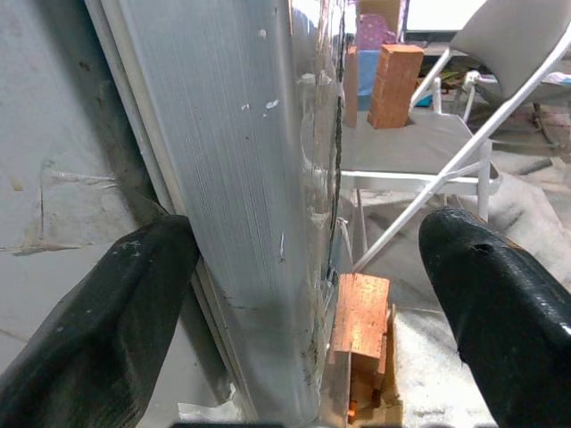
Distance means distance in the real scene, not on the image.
What's the as-the-crow-flies distance from the spot at pixel (452, 311) to the spot at pixel (369, 130)? -> 98.7 centimetres
does the spot at pixel (378, 337) exceed 43 centimetres in distance from the camera -> yes
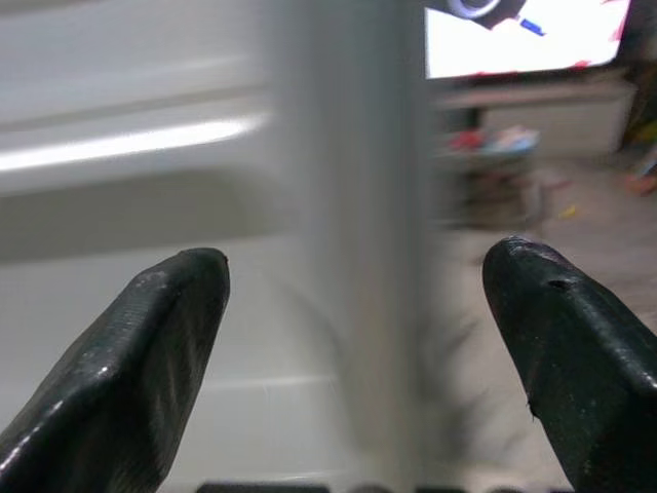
What's the as-the-crow-flies distance from the spot at pixel (572, 473) to the spot at pixel (589, 397)? -> 1.5 centimetres
does the spot at pixel (636, 324) exceed 3 centimetres in distance from the camera -> yes
